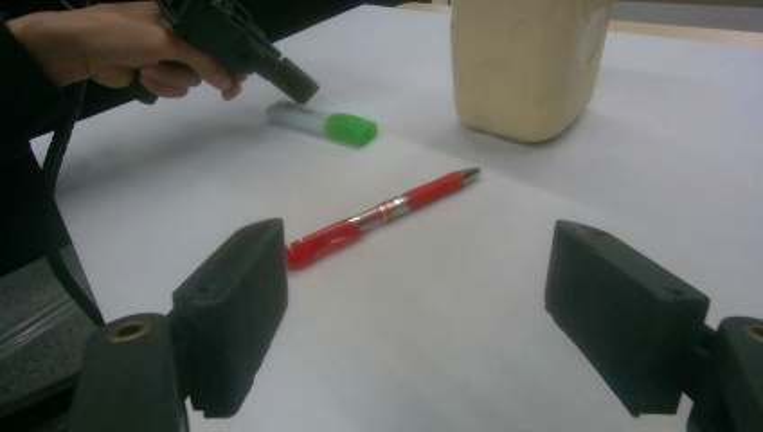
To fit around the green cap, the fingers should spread 2.4 centimeters.
